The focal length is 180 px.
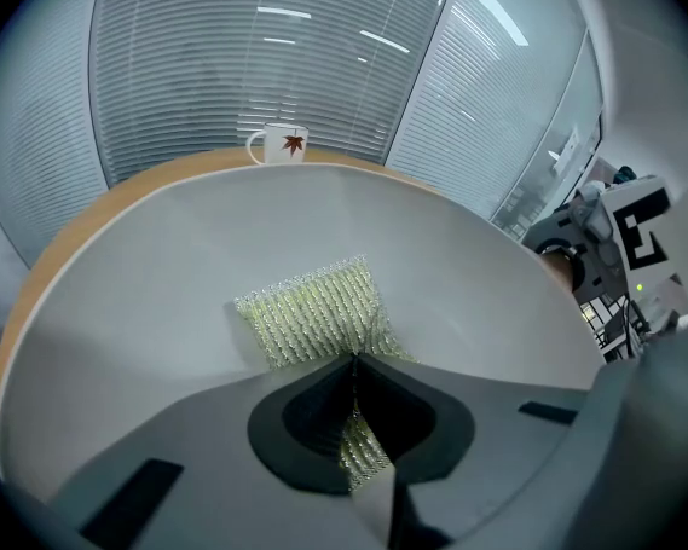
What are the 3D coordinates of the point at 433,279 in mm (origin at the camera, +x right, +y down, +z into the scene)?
(85, 5, 163)

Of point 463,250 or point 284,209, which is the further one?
point 463,250

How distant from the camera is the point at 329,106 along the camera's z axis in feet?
1.503

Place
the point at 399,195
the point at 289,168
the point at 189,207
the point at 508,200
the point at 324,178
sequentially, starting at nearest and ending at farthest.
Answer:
the point at 189,207, the point at 289,168, the point at 324,178, the point at 399,195, the point at 508,200

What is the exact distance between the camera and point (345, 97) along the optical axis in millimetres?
444

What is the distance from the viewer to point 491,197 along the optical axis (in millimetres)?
1005

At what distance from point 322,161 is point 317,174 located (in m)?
0.421

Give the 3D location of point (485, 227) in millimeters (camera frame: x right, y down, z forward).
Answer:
(129, -42, 137)

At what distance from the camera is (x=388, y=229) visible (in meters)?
0.158

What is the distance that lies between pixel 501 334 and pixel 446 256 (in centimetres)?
8.9

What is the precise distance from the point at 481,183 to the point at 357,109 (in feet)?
2.978

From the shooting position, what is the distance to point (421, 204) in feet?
0.485

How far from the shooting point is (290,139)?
0.242 m

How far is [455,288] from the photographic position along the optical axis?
0.156m

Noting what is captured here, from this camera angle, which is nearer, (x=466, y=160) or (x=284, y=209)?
(x=284, y=209)

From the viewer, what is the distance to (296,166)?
105mm

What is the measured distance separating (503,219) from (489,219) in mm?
266
